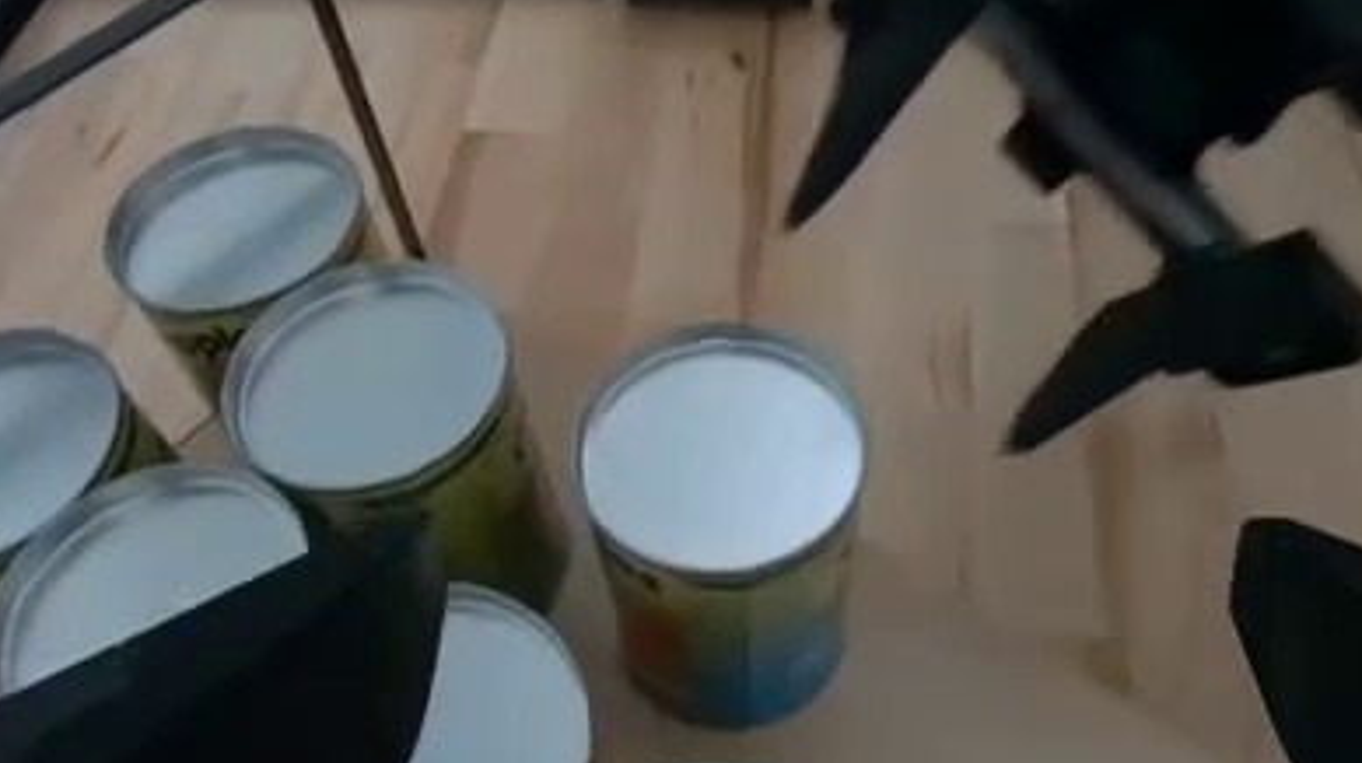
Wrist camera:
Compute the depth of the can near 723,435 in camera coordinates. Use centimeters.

26.0 cm

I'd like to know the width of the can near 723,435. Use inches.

2.2 in

